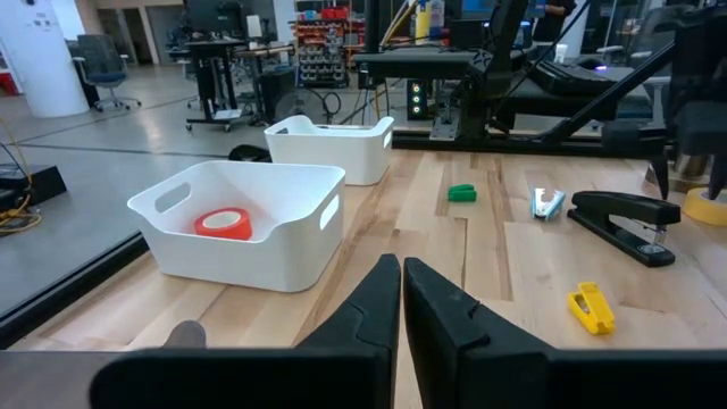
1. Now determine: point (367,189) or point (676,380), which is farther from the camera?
point (367,189)
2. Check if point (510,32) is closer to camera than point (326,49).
yes
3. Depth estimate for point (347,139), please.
53.5 centimeters
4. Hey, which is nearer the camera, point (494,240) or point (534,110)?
point (494,240)
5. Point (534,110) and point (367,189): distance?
40.3 centimeters
